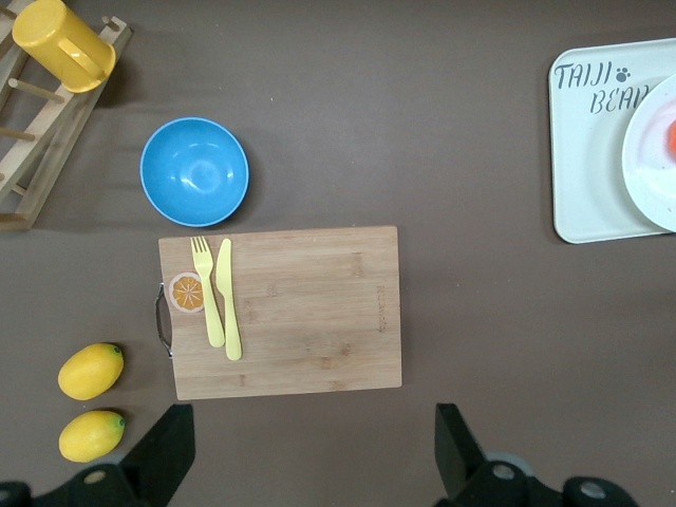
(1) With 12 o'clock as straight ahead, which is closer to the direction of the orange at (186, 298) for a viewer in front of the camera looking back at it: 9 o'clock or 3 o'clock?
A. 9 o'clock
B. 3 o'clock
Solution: B.
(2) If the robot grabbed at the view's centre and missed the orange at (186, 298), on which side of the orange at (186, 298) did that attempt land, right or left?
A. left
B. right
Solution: B.
